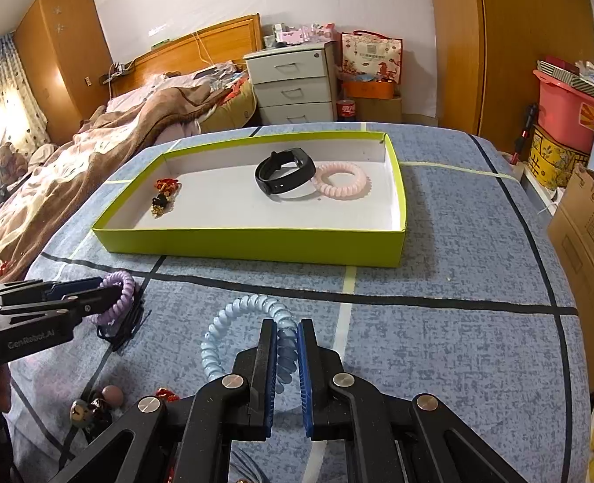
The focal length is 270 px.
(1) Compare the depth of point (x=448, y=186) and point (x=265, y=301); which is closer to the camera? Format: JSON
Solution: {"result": "point (x=265, y=301)"}
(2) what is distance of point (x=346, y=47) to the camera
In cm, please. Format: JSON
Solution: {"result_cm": 121.0}
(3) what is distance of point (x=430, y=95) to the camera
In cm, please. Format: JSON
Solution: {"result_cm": 138.6}
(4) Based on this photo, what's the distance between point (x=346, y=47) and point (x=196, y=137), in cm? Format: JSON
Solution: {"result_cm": 128.1}
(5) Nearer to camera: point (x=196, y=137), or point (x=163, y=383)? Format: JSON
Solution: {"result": "point (x=163, y=383)"}
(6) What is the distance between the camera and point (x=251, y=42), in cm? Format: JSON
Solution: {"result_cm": 132.4}
